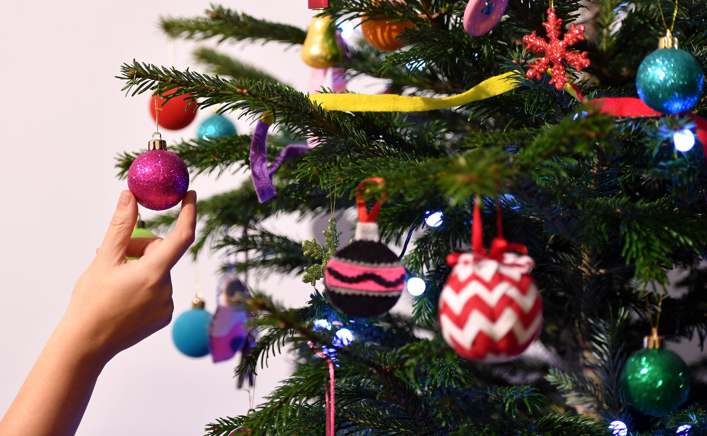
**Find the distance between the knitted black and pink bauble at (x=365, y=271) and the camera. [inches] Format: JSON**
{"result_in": 21.0}

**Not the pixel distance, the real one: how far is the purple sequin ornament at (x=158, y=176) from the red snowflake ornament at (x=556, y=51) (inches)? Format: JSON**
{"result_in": 15.6}

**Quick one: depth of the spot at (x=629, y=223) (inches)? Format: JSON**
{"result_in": 21.3}

